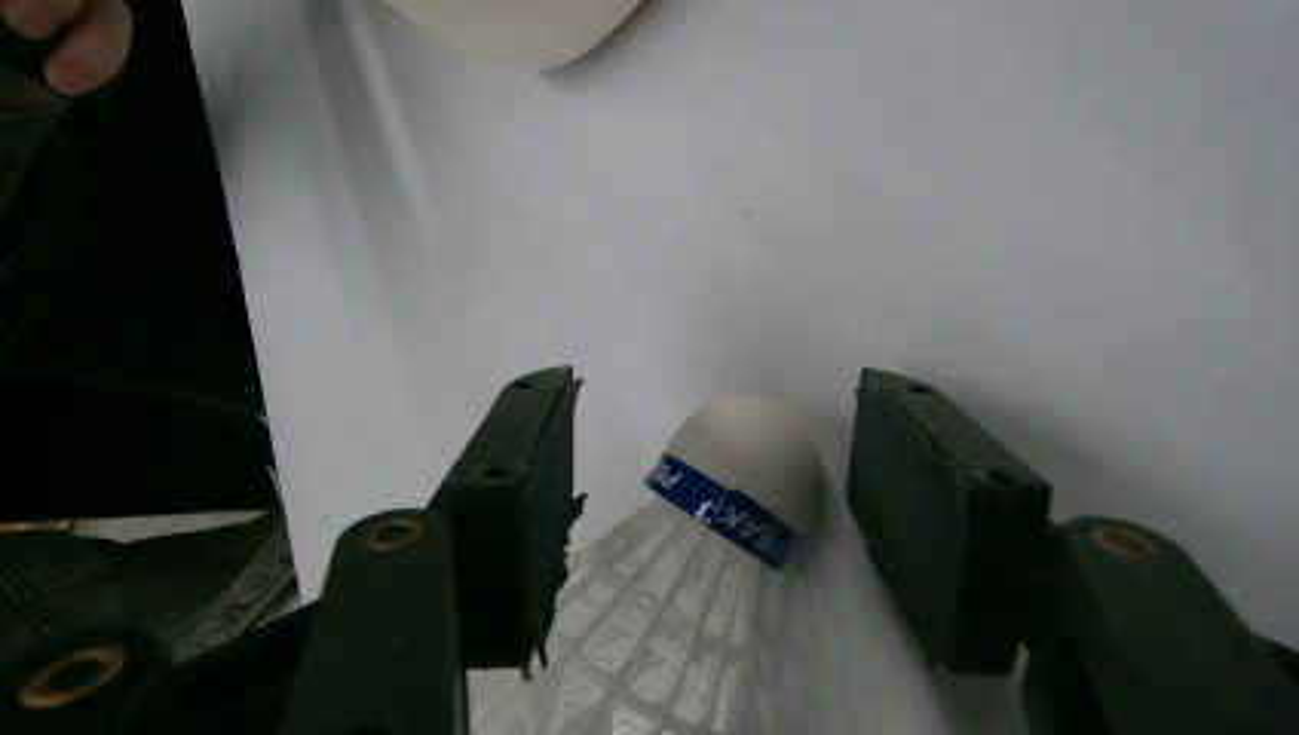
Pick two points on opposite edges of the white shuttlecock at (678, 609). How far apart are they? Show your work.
Actual span ≈ 3.1 cm
Edges: (596, 542), (743, 663)
Apparent span = √((743 − 596)² + (663 − 542)²) = 190 px
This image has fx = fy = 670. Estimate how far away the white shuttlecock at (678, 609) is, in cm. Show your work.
Depth = focal length × actual span ÷ apparent span = 670 × 3.1 ÷ 190 = 10.9 cm
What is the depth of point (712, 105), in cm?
14.4
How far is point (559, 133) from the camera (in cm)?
17.1
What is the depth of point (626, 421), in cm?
14.1
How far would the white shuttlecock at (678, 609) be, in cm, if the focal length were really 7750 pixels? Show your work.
Depth = focal length × actual span ÷ apparent span = 7750 × 3.1 ÷ 190 = 126.4 cm
